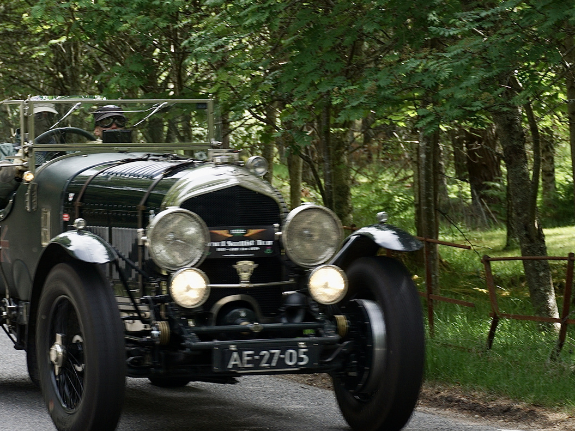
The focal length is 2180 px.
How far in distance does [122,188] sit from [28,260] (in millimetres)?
1480

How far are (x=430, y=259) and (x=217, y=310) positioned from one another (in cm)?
759

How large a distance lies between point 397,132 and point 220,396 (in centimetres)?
1953

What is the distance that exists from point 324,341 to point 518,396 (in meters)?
2.77

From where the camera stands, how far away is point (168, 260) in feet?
43.8

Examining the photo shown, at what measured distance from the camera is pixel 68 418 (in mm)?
12955

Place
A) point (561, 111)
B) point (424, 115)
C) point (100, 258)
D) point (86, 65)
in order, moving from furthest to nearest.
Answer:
point (86, 65)
point (561, 111)
point (424, 115)
point (100, 258)

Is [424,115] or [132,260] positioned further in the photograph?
[424,115]

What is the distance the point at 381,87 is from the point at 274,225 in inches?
213

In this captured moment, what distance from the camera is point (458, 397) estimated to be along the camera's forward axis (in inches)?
626

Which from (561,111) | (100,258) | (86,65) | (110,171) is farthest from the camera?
(86,65)

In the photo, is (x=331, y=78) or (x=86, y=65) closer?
(x=331, y=78)

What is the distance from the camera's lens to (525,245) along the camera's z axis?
72.2ft

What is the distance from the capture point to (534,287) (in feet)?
70.4

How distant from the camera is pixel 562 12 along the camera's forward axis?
17166mm

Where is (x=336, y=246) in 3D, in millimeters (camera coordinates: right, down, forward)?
(318, 201, 14145)

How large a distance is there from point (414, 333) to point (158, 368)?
1570 mm

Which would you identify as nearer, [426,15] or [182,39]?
[426,15]

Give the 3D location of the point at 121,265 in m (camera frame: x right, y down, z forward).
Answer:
(-1.10, 0.33, 14.50)

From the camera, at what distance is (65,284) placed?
13.0 metres

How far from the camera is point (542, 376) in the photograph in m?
15.8

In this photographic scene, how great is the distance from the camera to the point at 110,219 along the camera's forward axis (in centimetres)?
1462

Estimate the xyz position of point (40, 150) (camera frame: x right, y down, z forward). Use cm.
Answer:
(-184, -49, 1625)
